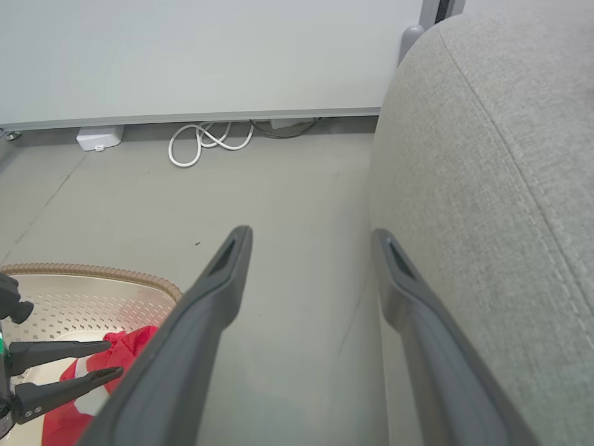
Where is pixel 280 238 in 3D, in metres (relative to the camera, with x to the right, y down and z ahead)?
(-0.029, 0.028, 0.540)

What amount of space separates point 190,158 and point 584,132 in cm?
68.6

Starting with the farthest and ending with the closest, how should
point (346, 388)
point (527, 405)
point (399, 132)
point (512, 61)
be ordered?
point (346, 388), point (399, 132), point (512, 61), point (527, 405)

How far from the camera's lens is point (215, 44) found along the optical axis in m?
0.56

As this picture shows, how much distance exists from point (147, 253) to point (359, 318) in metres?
0.38

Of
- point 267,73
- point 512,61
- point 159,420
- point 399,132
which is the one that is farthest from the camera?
point 267,73

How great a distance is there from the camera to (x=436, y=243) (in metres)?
0.18

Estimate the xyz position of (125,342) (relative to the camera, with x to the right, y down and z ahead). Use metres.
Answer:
(-0.206, 0.143, 0.370)

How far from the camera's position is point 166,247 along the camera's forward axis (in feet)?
1.79

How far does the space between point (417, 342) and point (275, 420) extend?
1.236 feet

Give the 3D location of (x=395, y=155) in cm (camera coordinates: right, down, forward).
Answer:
(9.1, -6.3, 27.5)

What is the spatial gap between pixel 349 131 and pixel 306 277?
403mm

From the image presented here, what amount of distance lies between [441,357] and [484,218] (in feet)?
0.37

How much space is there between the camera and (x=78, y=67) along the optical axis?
598 mm

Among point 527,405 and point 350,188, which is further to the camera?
point 350,188

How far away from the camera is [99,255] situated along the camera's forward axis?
544 mm

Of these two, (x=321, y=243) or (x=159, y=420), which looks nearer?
(x=159, y=420)

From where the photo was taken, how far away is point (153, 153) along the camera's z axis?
72.0cm

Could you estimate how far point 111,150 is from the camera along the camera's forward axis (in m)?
0.74

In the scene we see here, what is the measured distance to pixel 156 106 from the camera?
2.176 ft

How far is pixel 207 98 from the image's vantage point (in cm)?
64.4

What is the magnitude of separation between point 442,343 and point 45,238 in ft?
2.37

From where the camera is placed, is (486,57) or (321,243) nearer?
(486,57)
